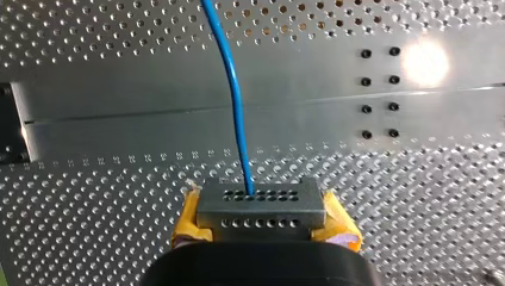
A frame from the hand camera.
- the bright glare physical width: 55 millimetres
